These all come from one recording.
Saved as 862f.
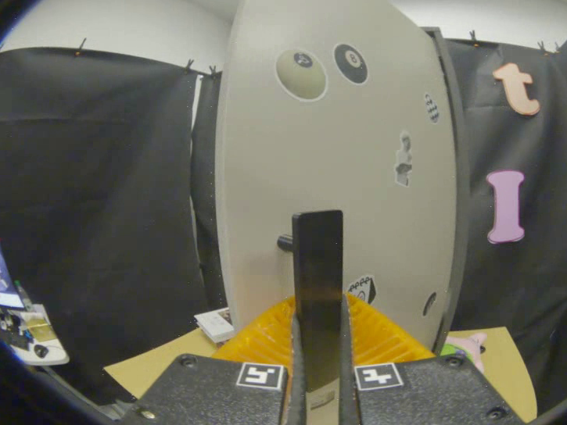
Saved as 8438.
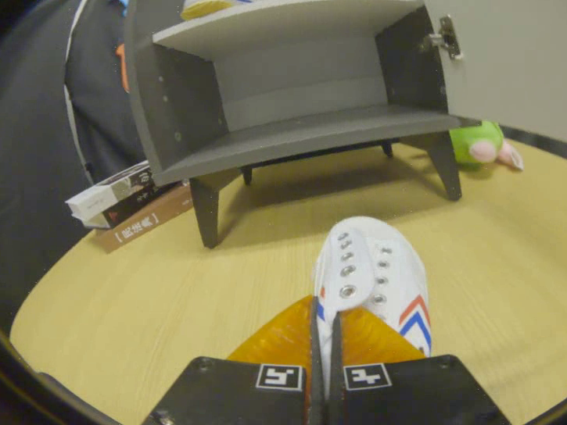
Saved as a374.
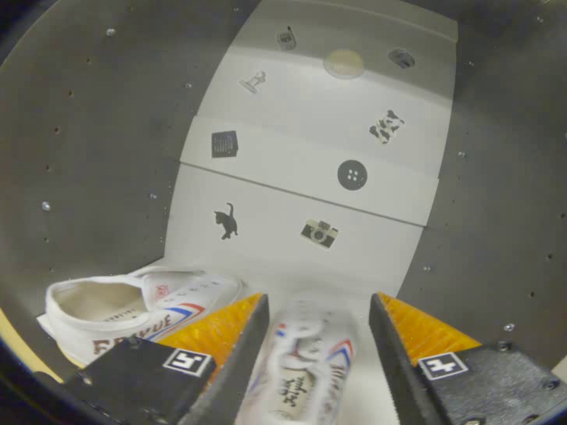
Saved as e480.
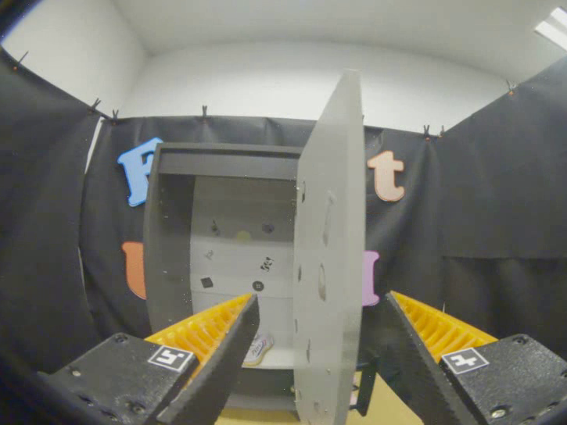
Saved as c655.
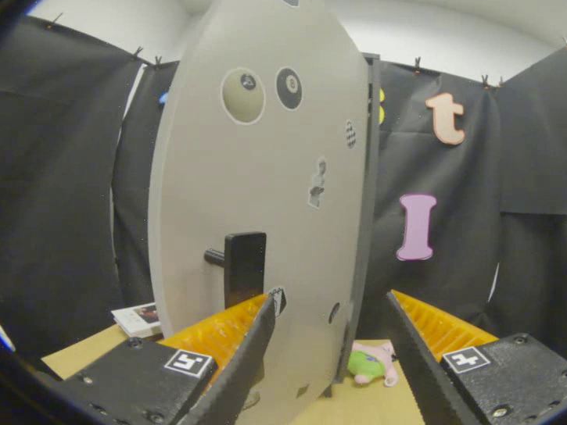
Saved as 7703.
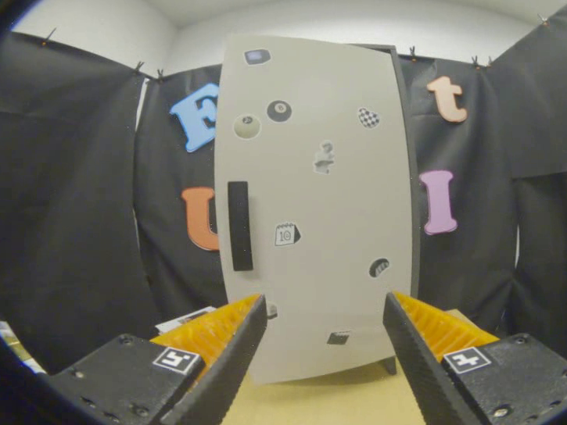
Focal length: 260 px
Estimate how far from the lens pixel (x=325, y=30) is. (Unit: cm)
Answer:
approximately 123.3 cm
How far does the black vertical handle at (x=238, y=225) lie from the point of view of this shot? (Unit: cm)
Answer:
approximately 34.7 cm
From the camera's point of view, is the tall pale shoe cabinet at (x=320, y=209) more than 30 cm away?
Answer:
yes
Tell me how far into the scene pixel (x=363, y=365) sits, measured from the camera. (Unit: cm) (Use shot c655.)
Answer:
approximately 59.5 cm
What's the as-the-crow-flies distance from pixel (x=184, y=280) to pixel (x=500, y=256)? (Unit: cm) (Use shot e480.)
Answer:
approximately 116.0 cm
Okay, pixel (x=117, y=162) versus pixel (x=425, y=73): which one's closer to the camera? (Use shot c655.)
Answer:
pixel (x=425, y=73)
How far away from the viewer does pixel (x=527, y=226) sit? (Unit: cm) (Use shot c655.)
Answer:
approximately 69.9 cm
